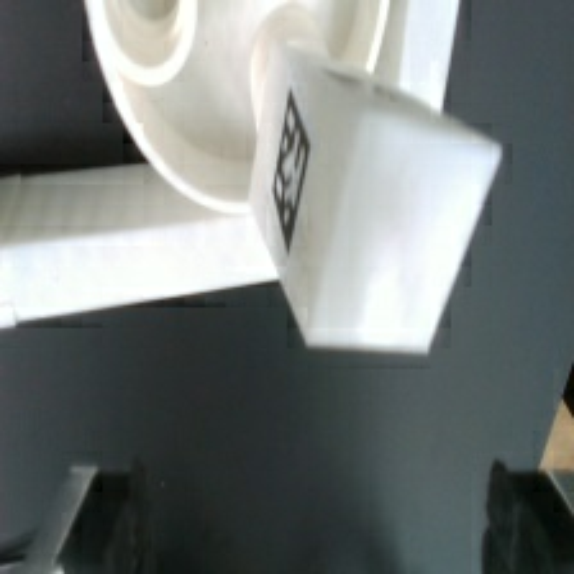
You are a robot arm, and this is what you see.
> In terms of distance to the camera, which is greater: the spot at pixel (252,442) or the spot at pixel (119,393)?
the spot at pixel (252,442)
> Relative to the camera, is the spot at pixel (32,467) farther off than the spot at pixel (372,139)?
yes
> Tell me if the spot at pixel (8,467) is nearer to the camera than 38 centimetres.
yes
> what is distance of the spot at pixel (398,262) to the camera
9.5 centimetres
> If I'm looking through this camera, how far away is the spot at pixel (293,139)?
11.1 centimetres
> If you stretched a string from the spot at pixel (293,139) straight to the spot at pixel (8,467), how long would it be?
20.7 centimetres
